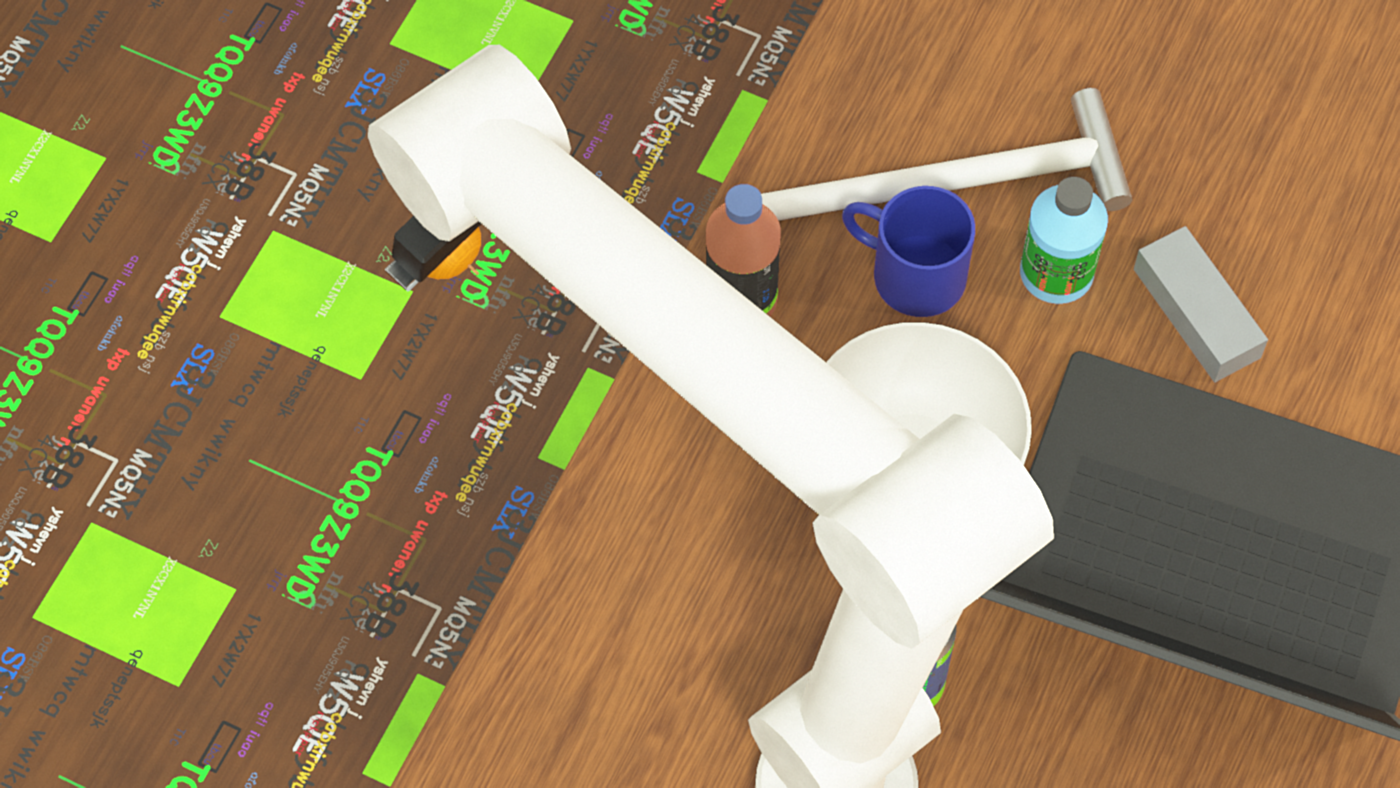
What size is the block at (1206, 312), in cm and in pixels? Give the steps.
Actual size: about 13.1 cm
Endpoints: (1156, 242), (1244, 365)
Size in the image = sqrt((1244 - 1156)^2 + (365 - 242)^2) = 151 px
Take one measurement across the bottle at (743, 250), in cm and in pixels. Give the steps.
Actual size: about 6.0 cm
Endpoints: (706, 250), (779, 250)
Size in the image = 779 - 706 = 73 px
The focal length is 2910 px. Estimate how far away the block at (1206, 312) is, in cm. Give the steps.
Distance = focal length * actual size / size in the image = 2910 * 13.1 / 151 = 252.5 cm
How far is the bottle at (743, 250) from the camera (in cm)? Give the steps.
Distance = focal length * actual size / size in the image = 2910 * 6.0 / 73 = 239.2 cm
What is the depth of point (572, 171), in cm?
194.7
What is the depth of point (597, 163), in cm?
325.3
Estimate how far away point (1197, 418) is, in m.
2.433
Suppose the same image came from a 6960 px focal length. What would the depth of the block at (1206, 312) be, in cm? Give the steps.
Distance = focal length * actual size / size in the image = 6960 * 13.1 / 151 = 603.8 cm
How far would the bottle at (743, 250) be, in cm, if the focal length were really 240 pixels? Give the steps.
Distance = focal length * actual size / size in the image = 240 * 6.0 / 73 = 19.7 cm
